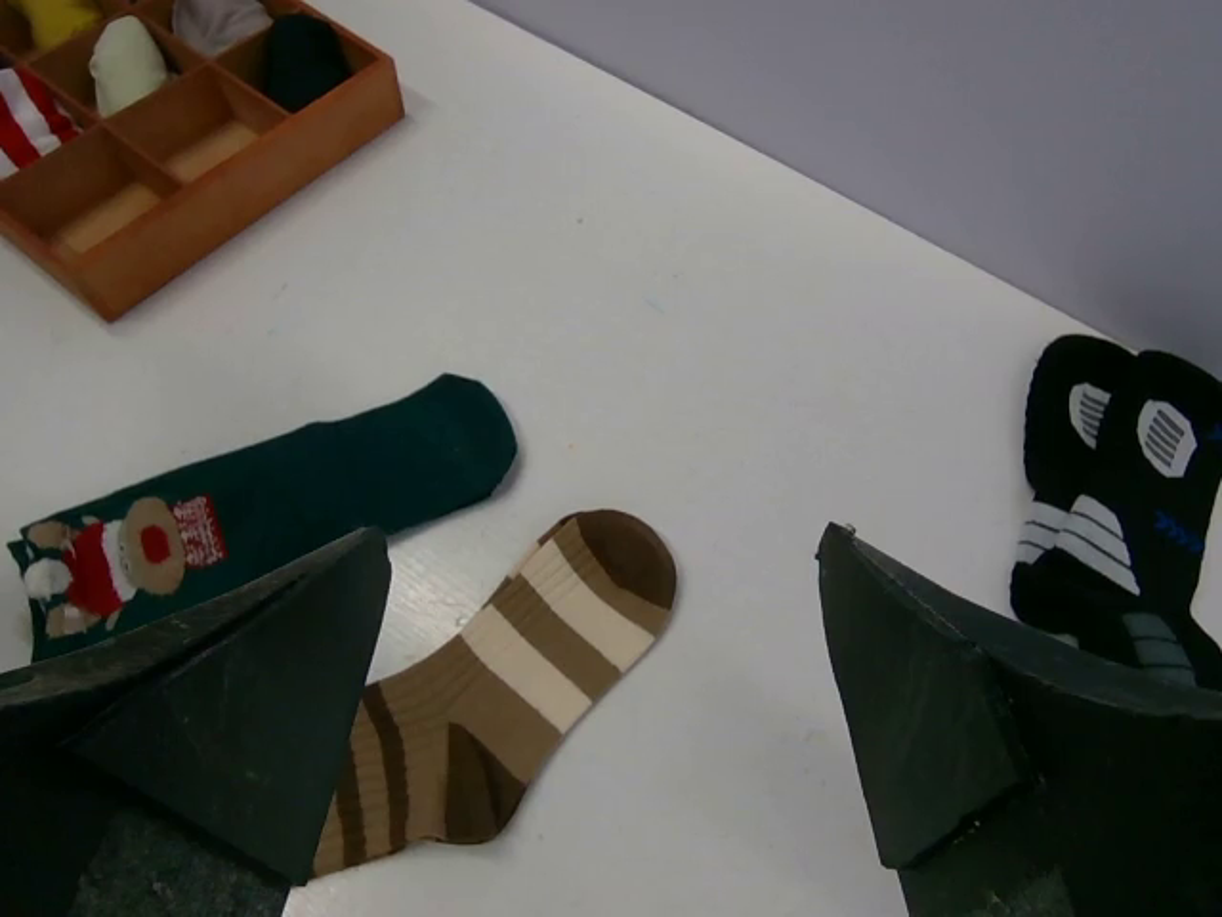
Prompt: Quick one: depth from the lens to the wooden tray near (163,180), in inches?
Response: About 19.1 in.

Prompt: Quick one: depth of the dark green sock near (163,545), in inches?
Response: About 15.7 in.

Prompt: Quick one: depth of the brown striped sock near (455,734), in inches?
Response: About 14.5 in.

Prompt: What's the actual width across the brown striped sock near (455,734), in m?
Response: Roughly 0.078 m.

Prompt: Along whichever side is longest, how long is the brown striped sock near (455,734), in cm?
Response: About 21.7 cm.

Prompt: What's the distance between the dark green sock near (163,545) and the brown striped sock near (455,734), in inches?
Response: roughly 7.4 in

